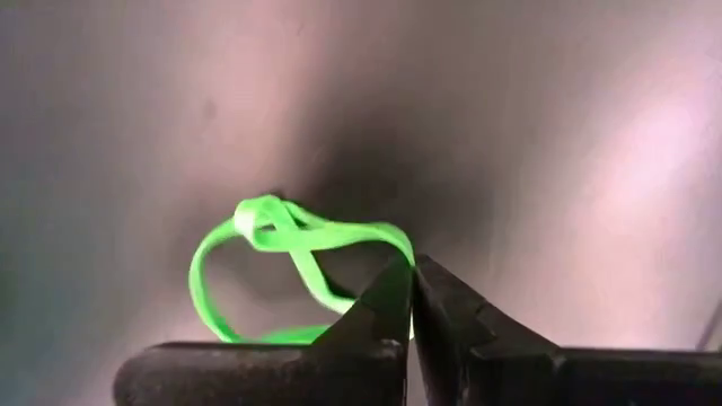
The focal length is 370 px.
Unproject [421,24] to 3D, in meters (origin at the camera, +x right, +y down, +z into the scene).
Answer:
(0.017, -0.055, 0.110)

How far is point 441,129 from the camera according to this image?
11.7 cm

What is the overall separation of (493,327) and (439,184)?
0.06m

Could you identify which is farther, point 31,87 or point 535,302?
point 535,302

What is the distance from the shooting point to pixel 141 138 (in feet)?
0.36

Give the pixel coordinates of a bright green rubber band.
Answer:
[285, 244]

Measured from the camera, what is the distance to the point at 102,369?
0.12 meters

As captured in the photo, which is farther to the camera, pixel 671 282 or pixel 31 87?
pixel 671 282

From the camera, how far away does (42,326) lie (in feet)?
0.39

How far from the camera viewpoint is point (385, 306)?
72 millimetres

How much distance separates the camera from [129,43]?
104mm

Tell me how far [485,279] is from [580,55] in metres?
0.08

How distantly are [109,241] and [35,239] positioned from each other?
0.87 inches

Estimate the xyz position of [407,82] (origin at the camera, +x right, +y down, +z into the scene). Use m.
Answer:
(0.014, -0.038, 0.113)

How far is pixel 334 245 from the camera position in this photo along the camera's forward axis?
0.376ft

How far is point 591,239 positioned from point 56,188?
177mm

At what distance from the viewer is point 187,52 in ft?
0.35

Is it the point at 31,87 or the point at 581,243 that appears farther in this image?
the point at 581,243
